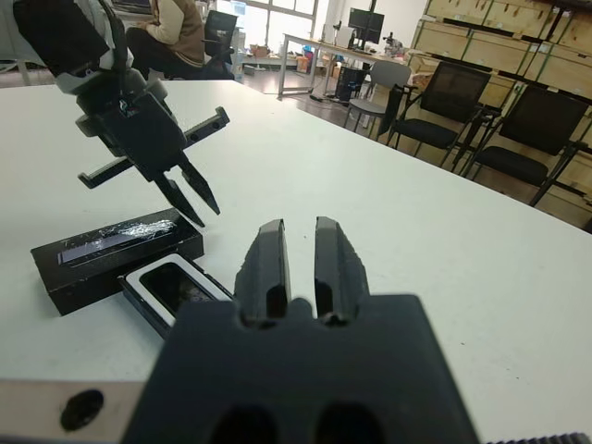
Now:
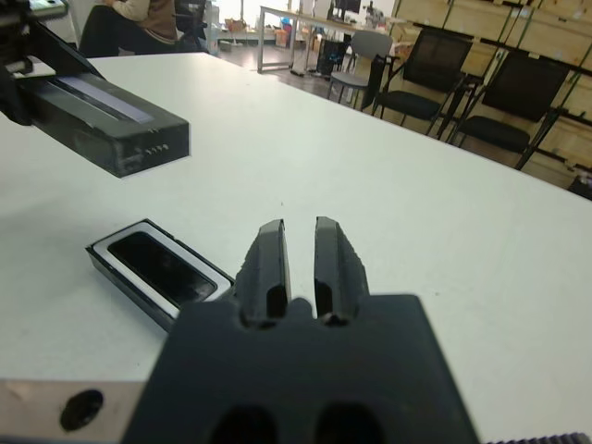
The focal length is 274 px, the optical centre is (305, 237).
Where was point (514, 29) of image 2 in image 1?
[533, 63]
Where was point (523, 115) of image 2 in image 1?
[540, 147]
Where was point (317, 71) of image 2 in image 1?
[336, 97]
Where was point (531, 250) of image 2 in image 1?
[556, 297]
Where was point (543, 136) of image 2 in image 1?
[561, 169]
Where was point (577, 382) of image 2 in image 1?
out of view
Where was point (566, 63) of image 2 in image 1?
[586, 98]
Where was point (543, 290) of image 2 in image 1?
[569, 342]
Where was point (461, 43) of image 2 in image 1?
[479, 74]
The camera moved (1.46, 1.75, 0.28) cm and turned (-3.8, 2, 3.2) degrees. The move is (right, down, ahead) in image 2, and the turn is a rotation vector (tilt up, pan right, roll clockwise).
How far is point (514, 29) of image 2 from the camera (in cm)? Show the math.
Same point in image 1: (533, 63)
Lens distortion: too large to triangulate
Depth by eye ≈ 249.0 cm
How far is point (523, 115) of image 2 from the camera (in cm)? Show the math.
Same point in image 1: (540, 147)
Lens distortion: small
With the camera's turn undone = (540, 147) rotated by (3.8, -2, -3.2) degrees = (524, 116)
Disparity in x = 524 - 523 = 1 px, too small to triangulate
Depth by eye ≈ 245.1 cm
